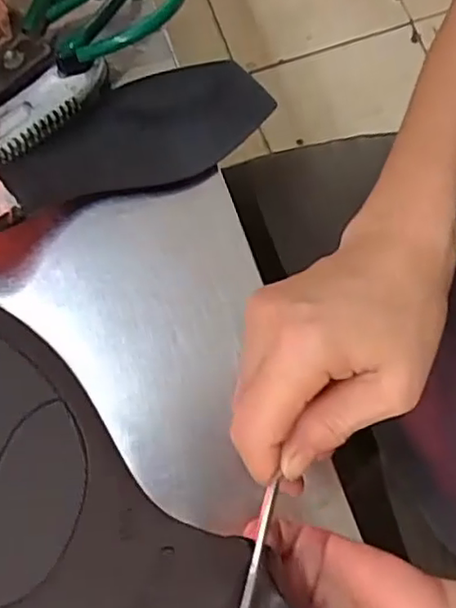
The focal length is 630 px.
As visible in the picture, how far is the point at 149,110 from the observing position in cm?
41.9

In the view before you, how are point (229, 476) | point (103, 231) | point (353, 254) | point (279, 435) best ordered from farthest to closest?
point (103, 231) > point (229, 476) > point (353, 254) > point (279, 435)

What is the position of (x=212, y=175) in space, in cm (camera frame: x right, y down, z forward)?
(-1.1, -8.3, 41.0)

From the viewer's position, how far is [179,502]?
1.133 feet

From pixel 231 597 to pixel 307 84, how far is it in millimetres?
1316

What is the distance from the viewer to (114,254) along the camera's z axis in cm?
38.9

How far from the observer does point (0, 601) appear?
17.7 centimetres

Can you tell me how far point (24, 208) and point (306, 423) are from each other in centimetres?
21.6

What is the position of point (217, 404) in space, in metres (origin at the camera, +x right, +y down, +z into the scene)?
(-0.006, 0.058, 0.363)

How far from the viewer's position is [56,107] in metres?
0.394

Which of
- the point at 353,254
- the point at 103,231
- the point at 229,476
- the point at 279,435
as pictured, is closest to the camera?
the point at 279,435

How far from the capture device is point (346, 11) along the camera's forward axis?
1.437 meters

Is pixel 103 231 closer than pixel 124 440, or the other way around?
pixel 124 440

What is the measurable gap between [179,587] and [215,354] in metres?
0.169

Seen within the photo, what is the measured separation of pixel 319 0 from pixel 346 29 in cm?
17.7

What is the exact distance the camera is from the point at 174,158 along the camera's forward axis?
40.0 cm

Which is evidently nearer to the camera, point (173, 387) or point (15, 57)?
point (173, 387)

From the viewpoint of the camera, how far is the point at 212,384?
365 mm

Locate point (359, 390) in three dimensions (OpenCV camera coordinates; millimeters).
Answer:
(54, 36, 260)

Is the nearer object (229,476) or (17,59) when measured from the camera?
(229,476)

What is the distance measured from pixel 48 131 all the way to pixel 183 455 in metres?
0.216

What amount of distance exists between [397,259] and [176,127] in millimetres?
203

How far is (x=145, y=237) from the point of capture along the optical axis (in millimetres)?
396
